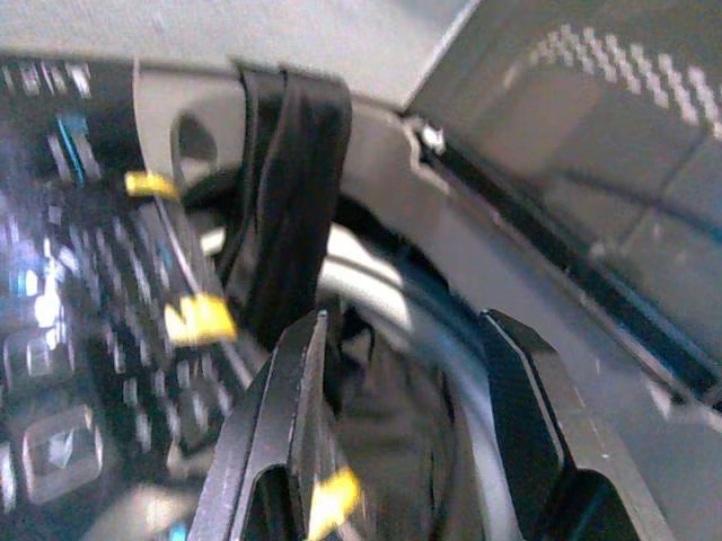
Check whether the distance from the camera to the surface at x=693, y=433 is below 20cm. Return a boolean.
false
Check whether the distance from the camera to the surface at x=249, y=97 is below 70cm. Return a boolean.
true
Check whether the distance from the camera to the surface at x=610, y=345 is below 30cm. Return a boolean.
false
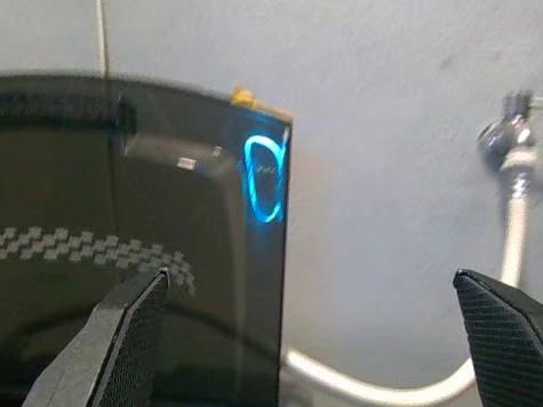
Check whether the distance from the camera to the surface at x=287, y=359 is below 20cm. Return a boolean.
false
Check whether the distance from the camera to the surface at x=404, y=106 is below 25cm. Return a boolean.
false
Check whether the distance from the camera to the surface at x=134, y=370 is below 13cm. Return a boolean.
true
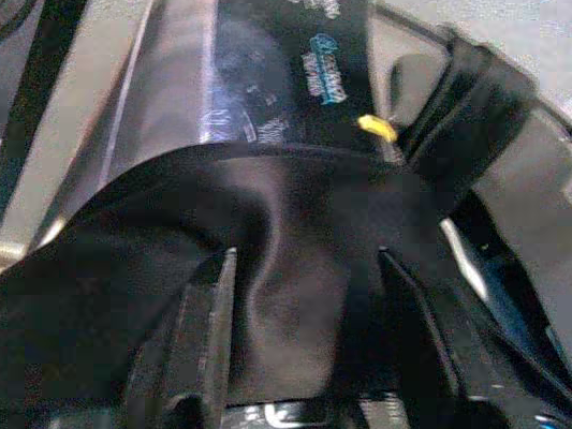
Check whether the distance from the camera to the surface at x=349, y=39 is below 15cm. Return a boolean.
false
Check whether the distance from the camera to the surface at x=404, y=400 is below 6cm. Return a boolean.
false
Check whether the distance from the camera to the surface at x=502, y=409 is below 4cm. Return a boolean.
false
